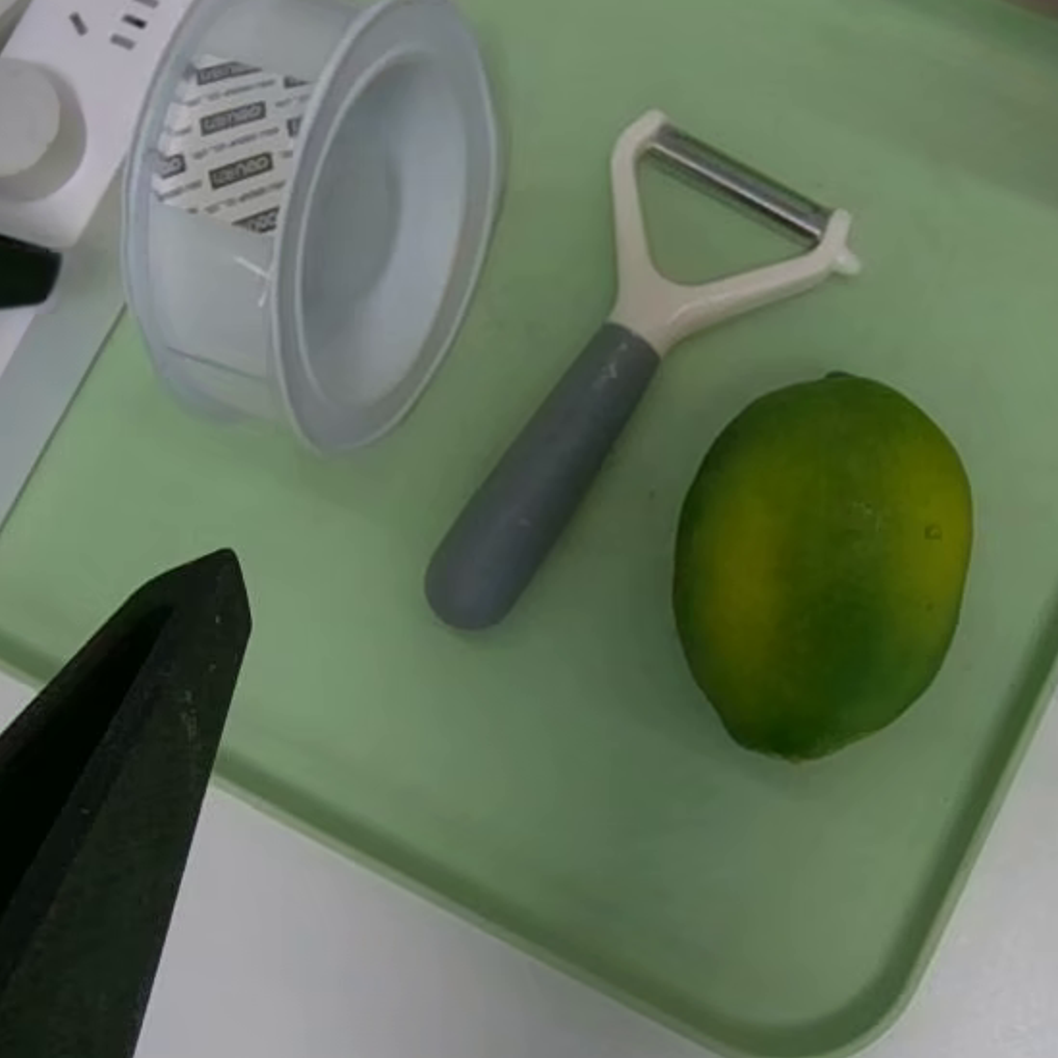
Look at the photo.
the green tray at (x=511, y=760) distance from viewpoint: 12.6 inches
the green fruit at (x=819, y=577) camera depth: 9.9 inches
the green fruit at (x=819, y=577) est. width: 2.4 inches
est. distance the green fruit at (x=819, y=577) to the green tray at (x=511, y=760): 4.1 inches
